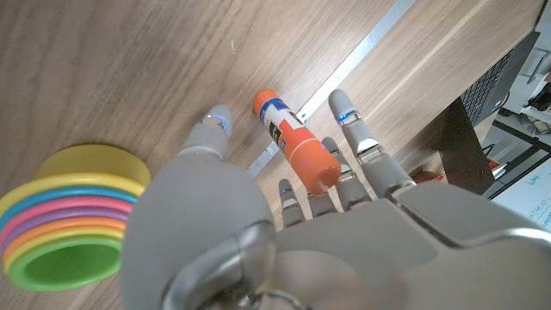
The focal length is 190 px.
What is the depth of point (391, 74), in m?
0.246
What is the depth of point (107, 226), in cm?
11.7
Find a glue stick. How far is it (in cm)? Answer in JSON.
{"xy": [316, 167], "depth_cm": 11.4}
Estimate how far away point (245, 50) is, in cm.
15.4
